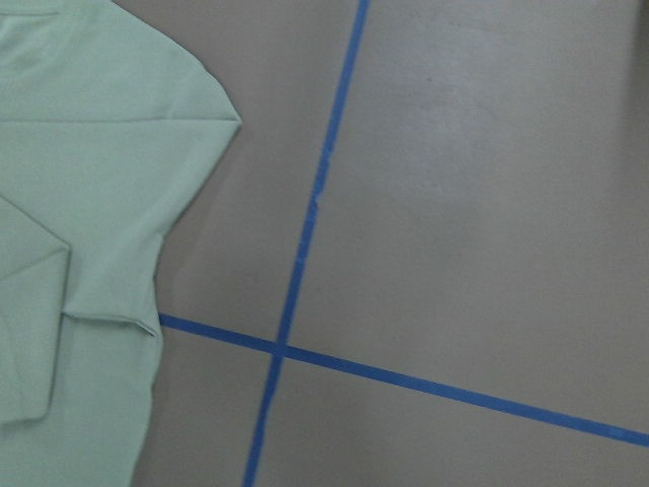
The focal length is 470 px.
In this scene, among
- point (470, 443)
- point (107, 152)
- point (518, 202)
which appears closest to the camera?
point (470, 443)

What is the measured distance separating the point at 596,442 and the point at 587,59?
330 mm

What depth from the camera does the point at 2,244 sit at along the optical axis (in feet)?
1.39

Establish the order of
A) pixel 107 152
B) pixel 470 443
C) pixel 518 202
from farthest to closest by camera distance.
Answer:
1. pixel 107 152
2. pixel 518 202
3. pixel 470 443

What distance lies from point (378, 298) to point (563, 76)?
0.26 m

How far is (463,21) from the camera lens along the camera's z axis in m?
0.43

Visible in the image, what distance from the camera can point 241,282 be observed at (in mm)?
412

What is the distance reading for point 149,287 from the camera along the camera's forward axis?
40.5 cm

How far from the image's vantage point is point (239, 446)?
392mm

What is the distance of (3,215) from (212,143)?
0.20m

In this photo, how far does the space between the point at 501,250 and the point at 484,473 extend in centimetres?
18.3

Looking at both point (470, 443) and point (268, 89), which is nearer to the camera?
point (470, 443)

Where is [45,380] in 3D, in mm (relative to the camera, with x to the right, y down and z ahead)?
(-244, 121, 407)

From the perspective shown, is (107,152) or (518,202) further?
(107,152)

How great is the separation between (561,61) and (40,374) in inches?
21.25

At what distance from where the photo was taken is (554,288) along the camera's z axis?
395 mm

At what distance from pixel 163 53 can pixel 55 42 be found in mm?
112

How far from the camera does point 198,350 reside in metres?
0.41

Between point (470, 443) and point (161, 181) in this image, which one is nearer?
point (470, 443)

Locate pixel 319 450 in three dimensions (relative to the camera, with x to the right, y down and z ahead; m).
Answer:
(-0.005, 0.173, 0.388)

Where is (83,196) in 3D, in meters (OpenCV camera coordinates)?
(-0.222, -0.042, 0.430)

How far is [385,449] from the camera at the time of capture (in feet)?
1.26

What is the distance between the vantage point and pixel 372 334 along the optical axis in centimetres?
39.9
